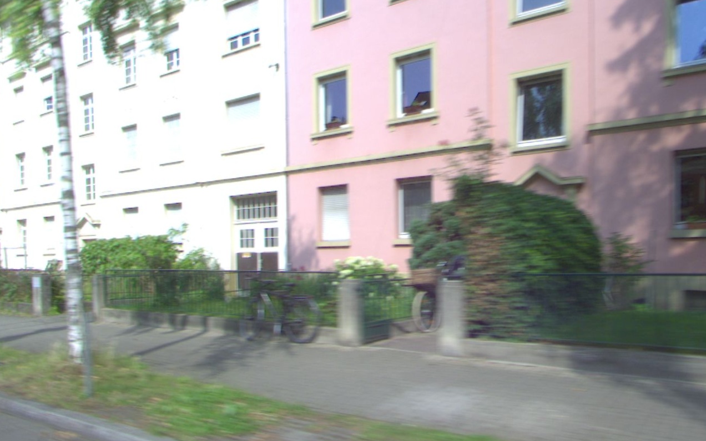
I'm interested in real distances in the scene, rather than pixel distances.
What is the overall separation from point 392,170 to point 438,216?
2940 mm

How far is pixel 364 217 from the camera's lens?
51.8ft

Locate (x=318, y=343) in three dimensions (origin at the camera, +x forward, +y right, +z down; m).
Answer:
(8.70, -0.54, 1.89)

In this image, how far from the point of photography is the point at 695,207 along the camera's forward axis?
12.1m

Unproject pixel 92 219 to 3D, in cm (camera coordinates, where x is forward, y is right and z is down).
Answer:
(2486, -1132, 2)

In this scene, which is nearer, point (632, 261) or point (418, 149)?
point (632, 261)

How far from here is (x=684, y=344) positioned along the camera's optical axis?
6.19 m

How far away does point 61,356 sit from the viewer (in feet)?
24.3

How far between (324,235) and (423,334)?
796 centimetres

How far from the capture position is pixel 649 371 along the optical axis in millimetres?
5693

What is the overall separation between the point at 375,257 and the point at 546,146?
5.47 meters

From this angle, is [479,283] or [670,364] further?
[479,283]

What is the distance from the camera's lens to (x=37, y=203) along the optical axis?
28272 mm

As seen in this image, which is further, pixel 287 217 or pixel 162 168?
pixel 162 168

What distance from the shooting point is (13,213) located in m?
30.0

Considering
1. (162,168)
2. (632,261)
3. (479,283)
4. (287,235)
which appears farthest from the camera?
(162,168)

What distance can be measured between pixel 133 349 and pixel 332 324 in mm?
3246

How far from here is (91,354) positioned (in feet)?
21.6

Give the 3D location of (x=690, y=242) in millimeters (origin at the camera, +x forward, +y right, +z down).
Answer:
(10586, 6871, 404)

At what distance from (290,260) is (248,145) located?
4.30m

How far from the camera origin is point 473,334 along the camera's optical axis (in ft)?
23.5

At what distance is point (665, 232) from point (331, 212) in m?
9.30

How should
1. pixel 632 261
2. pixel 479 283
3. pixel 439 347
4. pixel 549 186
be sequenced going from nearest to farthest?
pixel 479 283 → pixel 439 347 → pixel 632 261 → pixel 549 186
